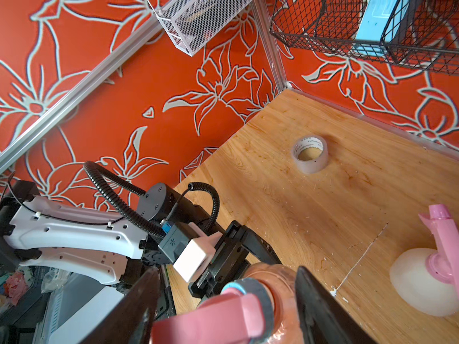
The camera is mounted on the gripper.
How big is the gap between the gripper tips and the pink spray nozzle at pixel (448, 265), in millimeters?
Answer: 265 mm away.
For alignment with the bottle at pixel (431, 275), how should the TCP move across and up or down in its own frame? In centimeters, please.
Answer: Aligning the claw with the bottle at pixel (431, 275) in the end effector's frame takes 24.9 cm to the right and 12.8 cm down.
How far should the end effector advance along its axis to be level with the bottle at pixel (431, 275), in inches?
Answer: Something like 3.8 in.
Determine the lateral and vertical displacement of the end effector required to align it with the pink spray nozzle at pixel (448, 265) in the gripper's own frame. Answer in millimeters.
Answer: It's 236 mm to the right and 92 mm down in the gripper's frame.
